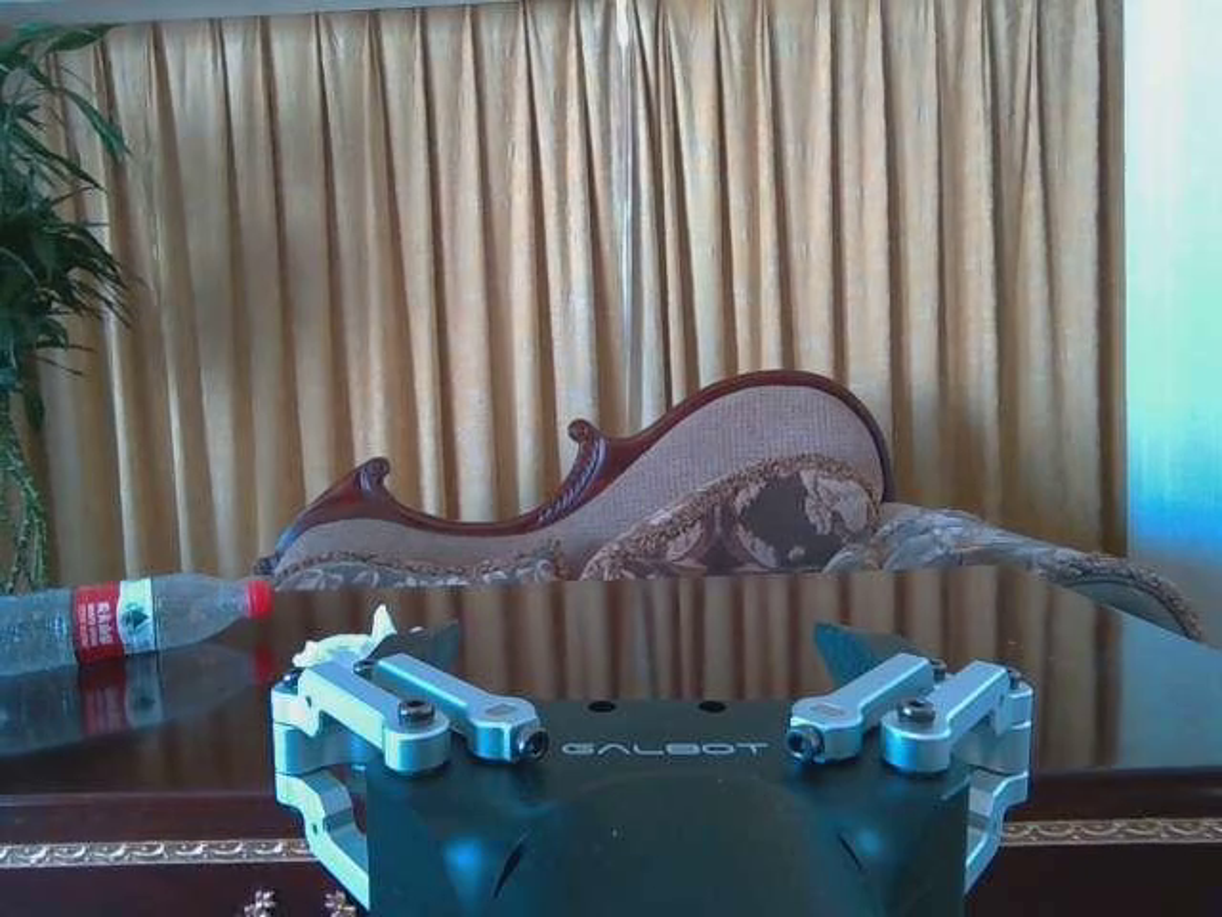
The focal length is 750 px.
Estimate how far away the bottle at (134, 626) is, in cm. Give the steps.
Actual size ≈ 5.7 cm
Edge pixels: (128, 581), (138, 651)
Apparent size = √((138 - 128)² + (651 - 581)²) = 71 px
Depth = focal length · actual size / apparent size = 750 · 5.7 / 71 = 60.2 cm
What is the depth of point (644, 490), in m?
1.928
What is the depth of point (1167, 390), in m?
1.908
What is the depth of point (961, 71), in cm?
243.8
